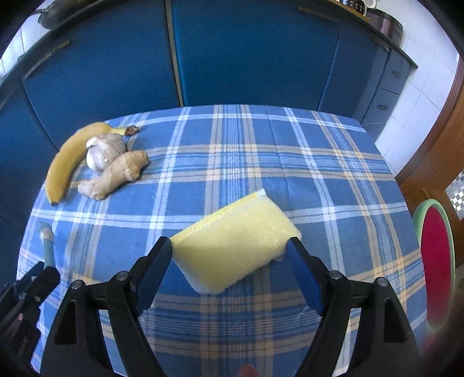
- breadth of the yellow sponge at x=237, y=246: 52 mm.
